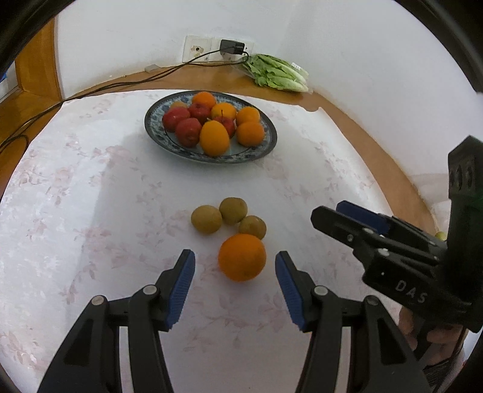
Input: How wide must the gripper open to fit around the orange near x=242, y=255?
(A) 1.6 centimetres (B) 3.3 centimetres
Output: (B)
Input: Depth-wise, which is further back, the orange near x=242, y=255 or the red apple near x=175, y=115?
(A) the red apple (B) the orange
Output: (A)
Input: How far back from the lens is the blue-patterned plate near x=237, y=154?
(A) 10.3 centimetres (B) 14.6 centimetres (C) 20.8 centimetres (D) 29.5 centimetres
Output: (C)
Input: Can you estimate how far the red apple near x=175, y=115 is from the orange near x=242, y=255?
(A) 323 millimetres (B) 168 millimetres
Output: (B)
